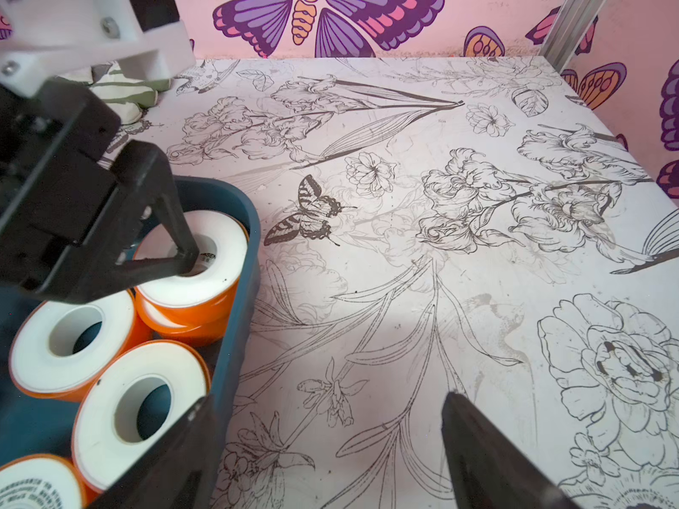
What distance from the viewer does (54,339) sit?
17.5 centimetres

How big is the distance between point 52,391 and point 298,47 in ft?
1.640

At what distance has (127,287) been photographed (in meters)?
0.127

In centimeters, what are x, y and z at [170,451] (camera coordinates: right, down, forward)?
(-4.2, 4.6, 7.0)

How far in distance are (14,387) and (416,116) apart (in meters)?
0.434

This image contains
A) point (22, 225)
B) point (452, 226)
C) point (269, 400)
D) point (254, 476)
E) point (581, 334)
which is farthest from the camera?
point (452, 226)

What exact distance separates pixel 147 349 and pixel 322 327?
0.113 metres

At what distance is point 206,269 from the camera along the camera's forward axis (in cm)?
18.0

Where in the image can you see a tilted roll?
(210, 246)

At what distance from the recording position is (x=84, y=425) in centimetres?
15.0

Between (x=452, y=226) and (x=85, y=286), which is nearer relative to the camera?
(x=85, y=286)

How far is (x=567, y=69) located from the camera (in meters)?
0.475

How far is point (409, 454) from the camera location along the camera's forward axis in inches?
6.96

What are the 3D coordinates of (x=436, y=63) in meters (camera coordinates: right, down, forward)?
(0.146, -0.270, 0.435)

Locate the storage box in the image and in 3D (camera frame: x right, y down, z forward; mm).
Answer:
(237, 318), at (-53, 31, 148)

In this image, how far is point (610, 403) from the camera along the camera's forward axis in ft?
0.645

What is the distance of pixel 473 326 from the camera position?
0.724 ft

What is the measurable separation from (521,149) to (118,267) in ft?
1.277

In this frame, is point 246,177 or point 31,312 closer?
point 31,312
